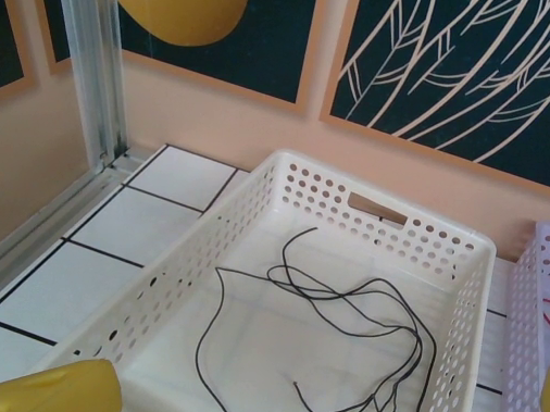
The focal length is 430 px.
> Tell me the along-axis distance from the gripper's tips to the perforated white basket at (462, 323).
Looks like 24.1 cm.
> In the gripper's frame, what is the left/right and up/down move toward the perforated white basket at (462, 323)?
It's 12.3 cm to the right and 17.9 cm down in the gripper's frame.
